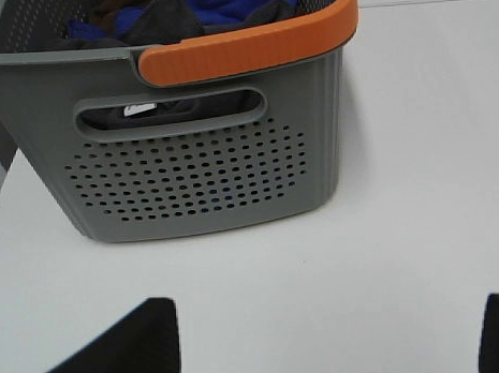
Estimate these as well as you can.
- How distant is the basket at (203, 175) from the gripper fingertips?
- Approximately 29.3cm.
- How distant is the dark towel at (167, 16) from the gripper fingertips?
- Approximately 42.5cm.
